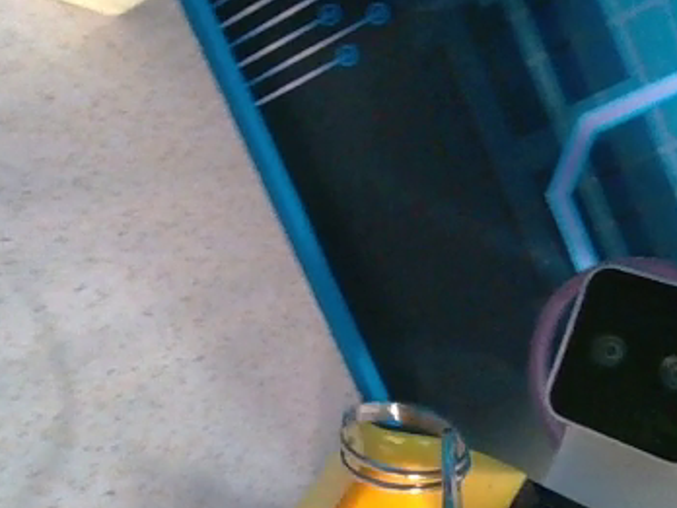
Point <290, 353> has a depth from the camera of 56.1 centimeters.
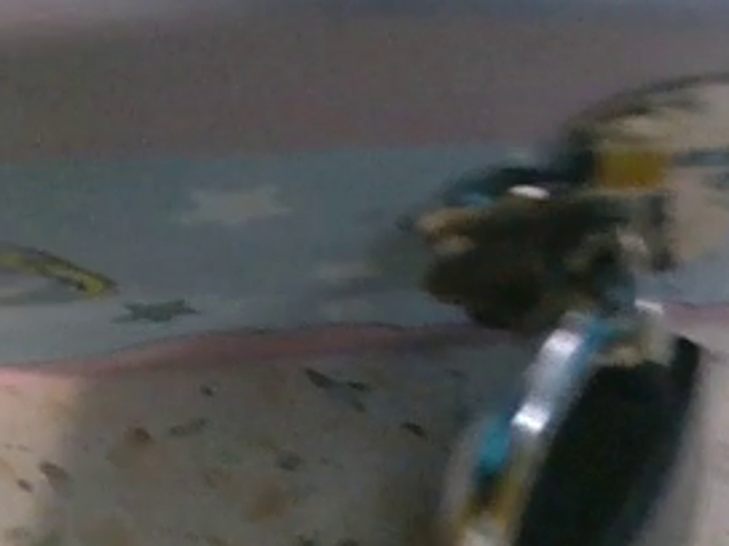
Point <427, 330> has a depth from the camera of 10.2 centimeters.
